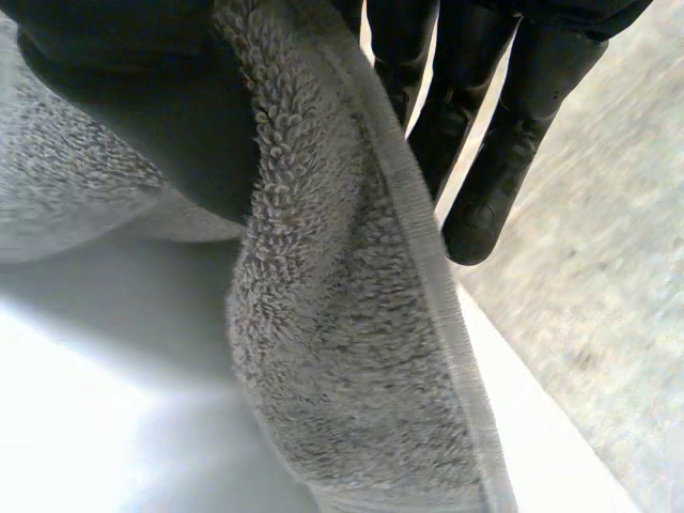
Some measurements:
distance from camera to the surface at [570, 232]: 55.6 cm
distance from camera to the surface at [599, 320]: 52.8 cm
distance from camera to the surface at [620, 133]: 52.5 cm
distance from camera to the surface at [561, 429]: 52.2 cm
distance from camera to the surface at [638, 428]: 49.6 cm
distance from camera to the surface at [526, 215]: 59.4 cm
